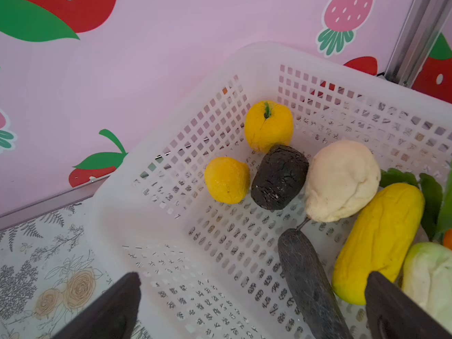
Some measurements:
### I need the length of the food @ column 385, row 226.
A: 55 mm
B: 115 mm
B

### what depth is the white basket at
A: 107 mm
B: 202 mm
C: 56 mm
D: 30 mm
B

